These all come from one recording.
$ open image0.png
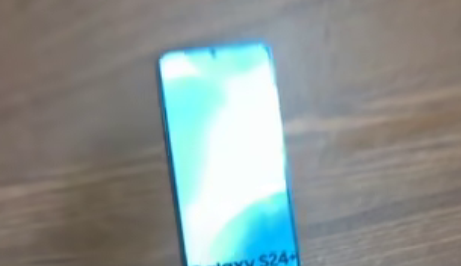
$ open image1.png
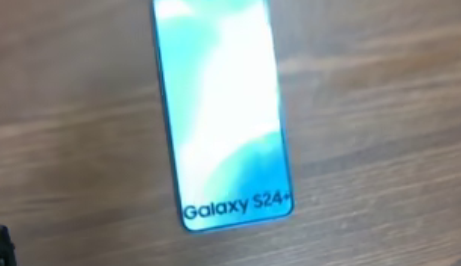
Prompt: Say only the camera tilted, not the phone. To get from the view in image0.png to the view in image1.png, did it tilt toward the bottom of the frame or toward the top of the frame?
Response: toward the bottom of the frame

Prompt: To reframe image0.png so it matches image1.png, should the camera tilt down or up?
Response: down

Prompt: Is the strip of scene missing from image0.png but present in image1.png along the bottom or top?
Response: bottom

